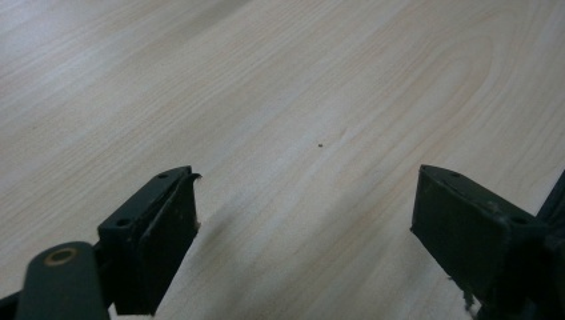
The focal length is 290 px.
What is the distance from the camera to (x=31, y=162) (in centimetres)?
12.6

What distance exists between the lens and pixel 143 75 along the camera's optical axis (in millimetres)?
147

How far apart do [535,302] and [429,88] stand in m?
0.107

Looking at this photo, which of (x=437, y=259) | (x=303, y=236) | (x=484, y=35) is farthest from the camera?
(x=484, y=35)

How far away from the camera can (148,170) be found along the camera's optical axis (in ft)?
0.409

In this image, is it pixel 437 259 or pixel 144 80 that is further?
pixel 144 80

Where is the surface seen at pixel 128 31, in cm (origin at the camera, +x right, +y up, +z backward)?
(-8.6, 7.2, -16.1)

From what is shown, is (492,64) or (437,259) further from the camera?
(492,64)

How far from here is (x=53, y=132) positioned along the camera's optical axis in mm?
132

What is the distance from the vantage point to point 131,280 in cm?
6.4

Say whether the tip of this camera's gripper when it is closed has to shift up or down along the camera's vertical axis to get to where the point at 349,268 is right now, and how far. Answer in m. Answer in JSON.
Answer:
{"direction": "down", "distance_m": 0.034}

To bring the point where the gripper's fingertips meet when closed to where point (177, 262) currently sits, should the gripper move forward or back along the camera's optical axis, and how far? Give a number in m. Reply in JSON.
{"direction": "back", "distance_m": 0.031}

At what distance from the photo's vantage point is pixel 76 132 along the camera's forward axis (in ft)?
0.434

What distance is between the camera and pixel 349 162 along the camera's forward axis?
0.126 m

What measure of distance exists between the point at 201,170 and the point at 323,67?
80 millimetres

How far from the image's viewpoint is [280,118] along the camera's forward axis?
136 mm

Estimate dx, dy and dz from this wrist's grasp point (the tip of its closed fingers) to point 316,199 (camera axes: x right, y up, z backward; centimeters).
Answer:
(0.4, -1.0, -0.6)

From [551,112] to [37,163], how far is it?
0.237 metres

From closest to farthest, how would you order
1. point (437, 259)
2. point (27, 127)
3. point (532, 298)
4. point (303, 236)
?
point (532, 298) → point (437, 259) → point (303, 236) → point (27, 127)

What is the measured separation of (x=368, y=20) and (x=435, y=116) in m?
0.069

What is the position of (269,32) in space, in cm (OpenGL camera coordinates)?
(-0.6, 7.1, -16.0)

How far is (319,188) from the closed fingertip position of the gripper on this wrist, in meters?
0.011

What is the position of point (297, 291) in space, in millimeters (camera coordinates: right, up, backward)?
(6, -48, -104)

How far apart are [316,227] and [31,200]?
0.118 metres

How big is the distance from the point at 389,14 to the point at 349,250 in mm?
136

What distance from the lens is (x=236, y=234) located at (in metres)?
0.113

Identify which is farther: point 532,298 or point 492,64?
point 492,64
